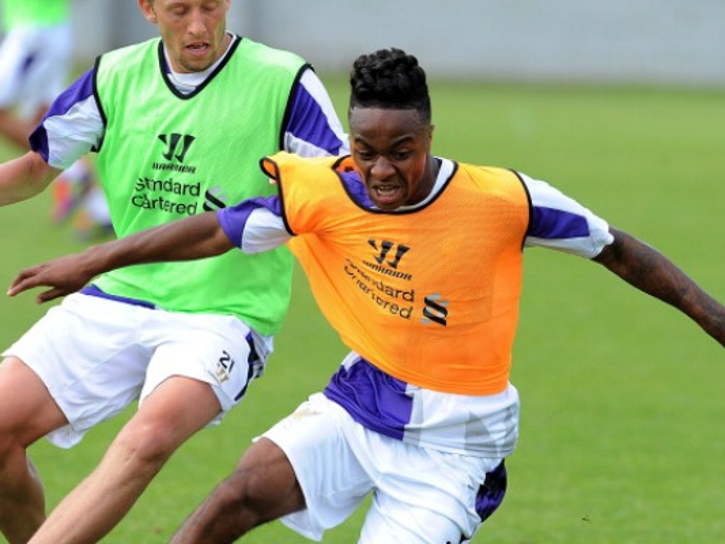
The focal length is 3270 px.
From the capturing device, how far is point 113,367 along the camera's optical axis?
1145 centimetres

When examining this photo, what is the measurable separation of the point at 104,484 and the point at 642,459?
6.32 m

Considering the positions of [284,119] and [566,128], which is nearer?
[284,119]

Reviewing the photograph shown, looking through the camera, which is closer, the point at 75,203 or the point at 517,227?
the point at 517,227

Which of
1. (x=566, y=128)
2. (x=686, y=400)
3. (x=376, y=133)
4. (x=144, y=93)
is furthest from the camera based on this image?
(x=566, y=128)

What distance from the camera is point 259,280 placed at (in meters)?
11.7

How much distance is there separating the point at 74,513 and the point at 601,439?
701 centimetres

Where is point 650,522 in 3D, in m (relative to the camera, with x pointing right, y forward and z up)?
(1.26, 14.21, -1.09)

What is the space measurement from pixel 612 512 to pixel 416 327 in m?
4.05

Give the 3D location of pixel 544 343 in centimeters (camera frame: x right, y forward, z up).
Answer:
(122, 2193, -48)

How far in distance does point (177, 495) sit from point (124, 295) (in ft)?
10.7

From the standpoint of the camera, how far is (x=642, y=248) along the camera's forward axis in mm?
10680

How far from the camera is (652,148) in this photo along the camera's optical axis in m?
46.9

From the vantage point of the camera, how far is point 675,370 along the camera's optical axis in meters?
20.6

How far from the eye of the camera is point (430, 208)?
34.4 ft

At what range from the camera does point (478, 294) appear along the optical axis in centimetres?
1067

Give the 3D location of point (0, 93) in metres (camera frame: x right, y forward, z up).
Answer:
(-3.18, 28.75, 1.57)

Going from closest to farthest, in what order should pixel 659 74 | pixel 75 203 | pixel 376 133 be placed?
1. pixel 376 133
2. pixel 75 203
3. pixel 659 74

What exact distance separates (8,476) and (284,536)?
2657mm

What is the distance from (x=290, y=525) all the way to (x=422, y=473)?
1.52ft

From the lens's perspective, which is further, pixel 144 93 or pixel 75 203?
pixel 75 203

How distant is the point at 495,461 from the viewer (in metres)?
10.9

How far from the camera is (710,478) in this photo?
15.8 meters
